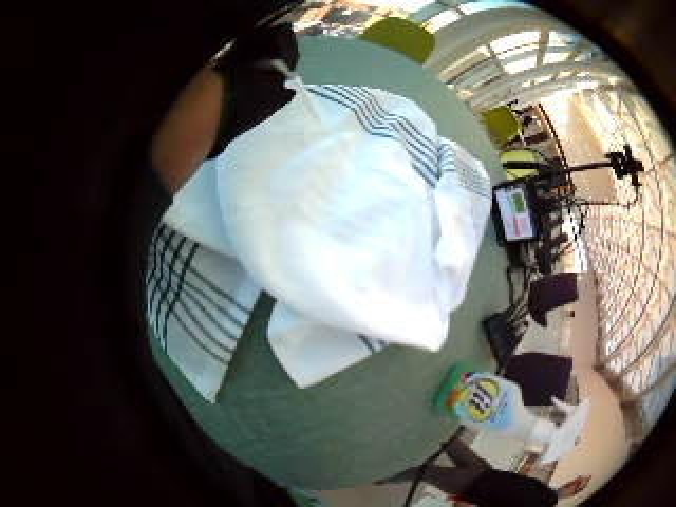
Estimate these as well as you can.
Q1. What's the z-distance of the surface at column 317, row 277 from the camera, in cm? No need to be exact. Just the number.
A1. 9

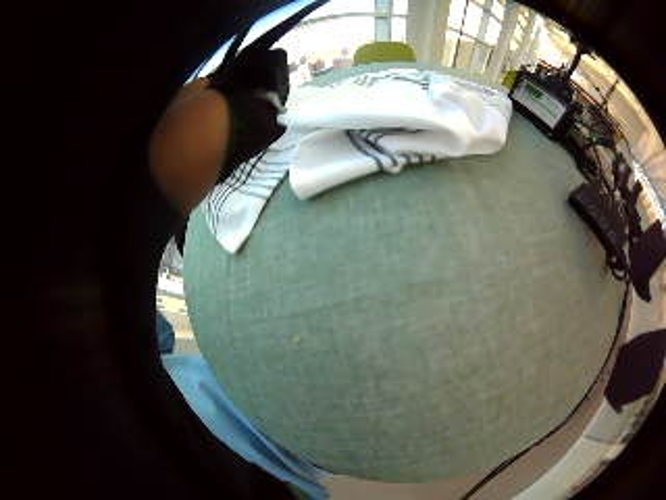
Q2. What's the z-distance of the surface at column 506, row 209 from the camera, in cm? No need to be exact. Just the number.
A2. 12

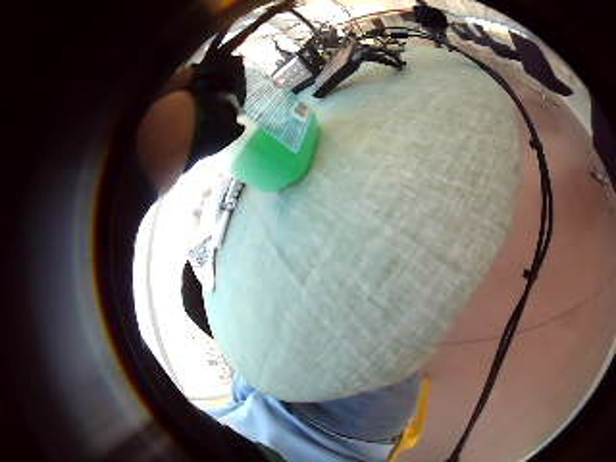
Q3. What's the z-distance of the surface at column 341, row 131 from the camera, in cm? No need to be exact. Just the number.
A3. 11

